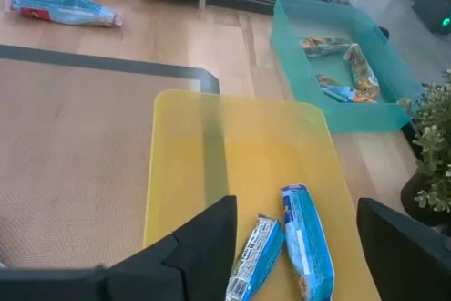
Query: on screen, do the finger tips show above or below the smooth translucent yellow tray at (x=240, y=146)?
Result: below
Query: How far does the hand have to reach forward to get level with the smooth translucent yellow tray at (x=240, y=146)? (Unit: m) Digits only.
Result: 0.260
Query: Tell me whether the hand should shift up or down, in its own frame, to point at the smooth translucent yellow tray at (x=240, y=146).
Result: down
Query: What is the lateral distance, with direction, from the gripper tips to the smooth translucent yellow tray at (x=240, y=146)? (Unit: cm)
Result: left by 4.9
